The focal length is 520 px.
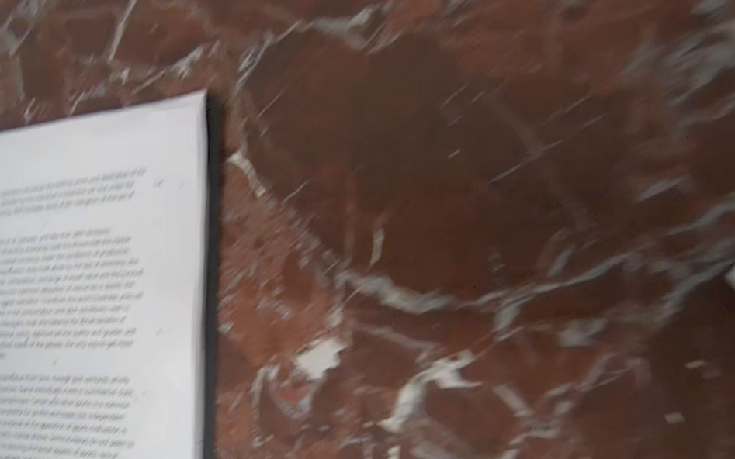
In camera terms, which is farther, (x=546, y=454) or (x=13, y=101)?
(x=13, y=101)

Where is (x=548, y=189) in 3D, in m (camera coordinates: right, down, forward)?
(0.067, -0.014, 0.229)

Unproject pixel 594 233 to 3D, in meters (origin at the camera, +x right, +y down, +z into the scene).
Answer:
(0.082, 0.002, 0.223)

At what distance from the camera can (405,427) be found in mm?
217

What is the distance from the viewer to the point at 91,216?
25.9 centimetres

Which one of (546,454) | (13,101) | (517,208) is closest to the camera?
(546,454)

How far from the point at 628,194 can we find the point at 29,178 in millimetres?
295

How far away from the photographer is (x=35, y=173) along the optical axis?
27.2cm

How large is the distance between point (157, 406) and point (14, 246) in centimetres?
12.9

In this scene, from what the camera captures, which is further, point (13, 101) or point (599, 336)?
point (13, 101)

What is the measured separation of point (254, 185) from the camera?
25.1 centimetres

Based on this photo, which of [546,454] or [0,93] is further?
[0,93]

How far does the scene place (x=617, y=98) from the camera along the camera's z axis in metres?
0.233

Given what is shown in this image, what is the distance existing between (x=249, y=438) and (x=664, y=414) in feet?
0.507

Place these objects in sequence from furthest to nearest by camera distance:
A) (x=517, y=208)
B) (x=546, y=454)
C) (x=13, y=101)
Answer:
(x=13, y=101)
(x=517, y=208)
(x=546, y=454)

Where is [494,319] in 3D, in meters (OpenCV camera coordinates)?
(0.046, 0.034, 0.221)

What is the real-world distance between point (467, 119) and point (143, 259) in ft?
0.539

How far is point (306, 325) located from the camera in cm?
23.2

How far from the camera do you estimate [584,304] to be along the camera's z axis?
0.218 meters

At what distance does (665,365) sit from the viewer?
0.686 ft

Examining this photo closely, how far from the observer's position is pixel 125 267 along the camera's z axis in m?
0.249

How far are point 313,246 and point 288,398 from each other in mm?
64

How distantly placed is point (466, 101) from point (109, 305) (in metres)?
0.192
